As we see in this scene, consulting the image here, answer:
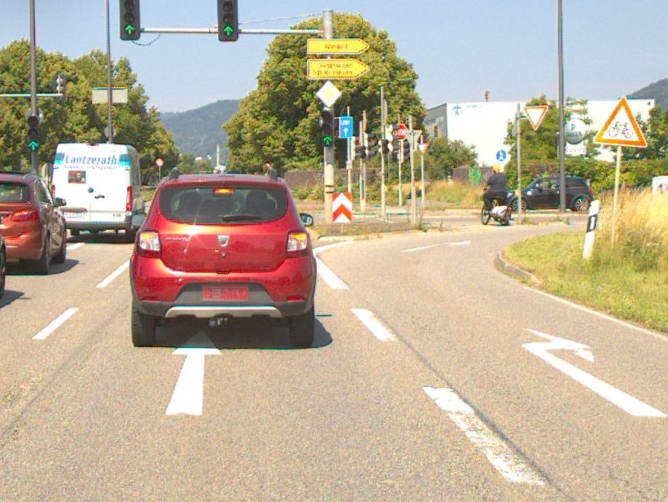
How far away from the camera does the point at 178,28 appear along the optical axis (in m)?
41.9

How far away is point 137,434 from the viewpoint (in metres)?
7.98

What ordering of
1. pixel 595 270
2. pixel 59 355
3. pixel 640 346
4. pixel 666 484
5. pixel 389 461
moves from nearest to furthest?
1. pixel 666 484
2. pixel 389 461
3. pixel 59 355
4. pixel 640 346
5. pixel 595 270

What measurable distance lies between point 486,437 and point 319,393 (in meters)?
1.84

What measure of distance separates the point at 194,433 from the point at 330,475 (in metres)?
1.40

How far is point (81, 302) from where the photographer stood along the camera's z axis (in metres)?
16.2

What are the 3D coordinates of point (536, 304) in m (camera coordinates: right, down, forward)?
(2.50, 0.62, 16.55)

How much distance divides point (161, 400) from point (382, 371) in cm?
208

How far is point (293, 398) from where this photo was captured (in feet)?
30.5

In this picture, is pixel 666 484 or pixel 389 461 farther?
pixel 389 461

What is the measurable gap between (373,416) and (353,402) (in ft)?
1.53

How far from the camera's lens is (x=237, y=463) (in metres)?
7.28

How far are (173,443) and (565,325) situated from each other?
7.35 meters

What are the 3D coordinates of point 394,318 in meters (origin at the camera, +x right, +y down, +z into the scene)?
(0.66, 0.71, 14.76)

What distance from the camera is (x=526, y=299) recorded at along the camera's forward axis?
674 inches

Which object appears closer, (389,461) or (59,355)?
(389,461)

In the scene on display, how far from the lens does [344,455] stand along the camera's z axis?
24.3 feet

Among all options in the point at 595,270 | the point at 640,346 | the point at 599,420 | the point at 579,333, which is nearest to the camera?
the point at 599,420

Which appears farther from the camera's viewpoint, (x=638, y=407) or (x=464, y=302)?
(x=464, y=302)

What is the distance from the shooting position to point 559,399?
9479 millimetres

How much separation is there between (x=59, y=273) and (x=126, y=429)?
1366 centimetres

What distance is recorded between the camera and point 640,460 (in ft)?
24.3

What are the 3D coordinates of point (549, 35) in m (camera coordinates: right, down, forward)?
(6.93, -6.61, 42.59)
